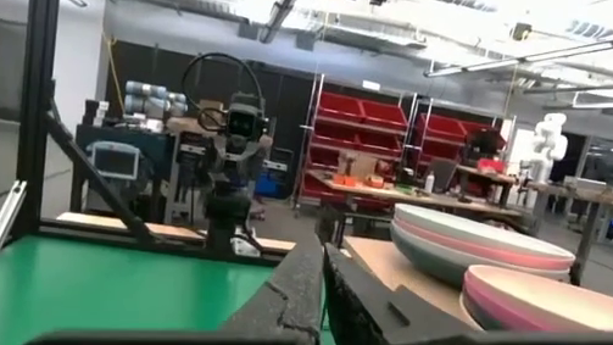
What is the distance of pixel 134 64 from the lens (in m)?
3.553

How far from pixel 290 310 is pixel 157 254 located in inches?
27.59

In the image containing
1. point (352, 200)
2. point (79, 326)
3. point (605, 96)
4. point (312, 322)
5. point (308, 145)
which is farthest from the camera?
point (605, 96)

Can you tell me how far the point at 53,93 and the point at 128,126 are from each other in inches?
76.19

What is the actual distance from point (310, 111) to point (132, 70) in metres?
1.713

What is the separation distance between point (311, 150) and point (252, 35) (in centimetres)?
188.8

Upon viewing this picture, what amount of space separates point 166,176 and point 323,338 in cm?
224.4

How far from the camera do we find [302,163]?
12.821ft

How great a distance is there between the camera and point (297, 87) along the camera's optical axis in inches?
152.99

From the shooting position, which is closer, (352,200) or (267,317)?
(267,317)

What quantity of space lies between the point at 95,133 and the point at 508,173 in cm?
351.6

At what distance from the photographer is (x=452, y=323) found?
0.063 m

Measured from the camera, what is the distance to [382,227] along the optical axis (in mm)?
2948

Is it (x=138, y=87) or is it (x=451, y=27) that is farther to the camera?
(x=451, y=27)

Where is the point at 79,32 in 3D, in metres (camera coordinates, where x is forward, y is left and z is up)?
(4.329, 2.585, 1.600)

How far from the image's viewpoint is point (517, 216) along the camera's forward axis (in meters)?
3.255

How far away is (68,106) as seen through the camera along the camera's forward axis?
170.86 inches

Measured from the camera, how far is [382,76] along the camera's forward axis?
201.67 inches

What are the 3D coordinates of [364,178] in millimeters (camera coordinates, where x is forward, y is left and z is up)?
(3237, -464, -50)

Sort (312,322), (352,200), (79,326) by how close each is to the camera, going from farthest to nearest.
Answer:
(352,200) → (79,326) → (312,322)

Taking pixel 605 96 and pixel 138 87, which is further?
pixel 605 96

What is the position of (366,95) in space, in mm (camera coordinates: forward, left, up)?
(4162, -607, 792)

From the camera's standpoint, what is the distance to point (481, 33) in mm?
4667
